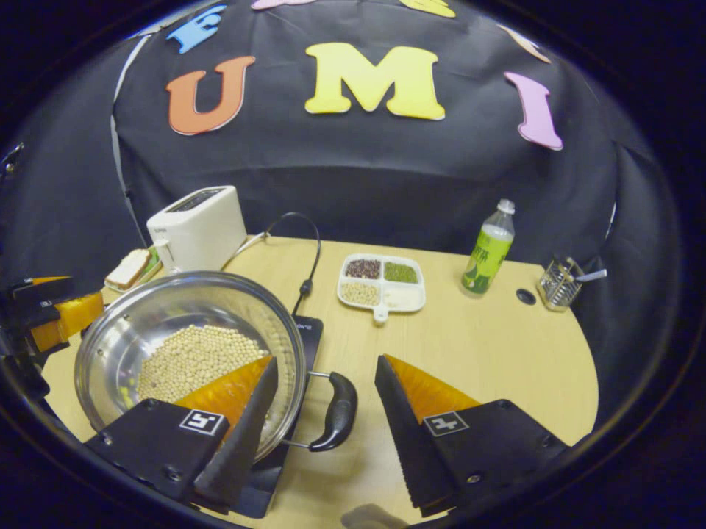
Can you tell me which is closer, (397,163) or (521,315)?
(521,315)

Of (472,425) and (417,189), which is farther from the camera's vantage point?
(417,189)

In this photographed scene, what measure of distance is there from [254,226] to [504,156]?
73.7 cm

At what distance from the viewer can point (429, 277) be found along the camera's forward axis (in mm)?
392

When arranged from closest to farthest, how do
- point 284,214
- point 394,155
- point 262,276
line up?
point 262,276 < point 394,155 < point 284,214

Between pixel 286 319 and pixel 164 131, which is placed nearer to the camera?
pixel 286 319

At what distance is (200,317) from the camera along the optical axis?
0.822ft

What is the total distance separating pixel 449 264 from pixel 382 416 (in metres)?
0.331

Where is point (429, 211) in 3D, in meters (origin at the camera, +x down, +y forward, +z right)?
(-0.156, 0.576, 0.200)

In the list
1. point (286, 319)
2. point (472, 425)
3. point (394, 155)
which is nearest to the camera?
point (472, 425)

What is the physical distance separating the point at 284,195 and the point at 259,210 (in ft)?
0.324

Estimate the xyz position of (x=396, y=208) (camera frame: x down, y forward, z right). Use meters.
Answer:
(-0.164, 0.586, 0.115)

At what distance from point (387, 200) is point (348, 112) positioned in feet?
0.889

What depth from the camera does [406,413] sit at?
0.082 metres

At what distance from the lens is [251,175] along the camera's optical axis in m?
0.571

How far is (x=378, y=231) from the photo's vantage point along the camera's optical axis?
636 mm

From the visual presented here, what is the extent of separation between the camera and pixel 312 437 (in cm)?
16.5

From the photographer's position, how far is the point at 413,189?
1.795 feet

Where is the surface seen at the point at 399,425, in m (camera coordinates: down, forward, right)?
(0.084, 0.084, 0.025)

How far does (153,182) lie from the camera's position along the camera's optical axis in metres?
0.536

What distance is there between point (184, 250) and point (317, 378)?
1.085ft

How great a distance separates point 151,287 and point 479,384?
430 millimetres

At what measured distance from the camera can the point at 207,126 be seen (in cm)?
46.0
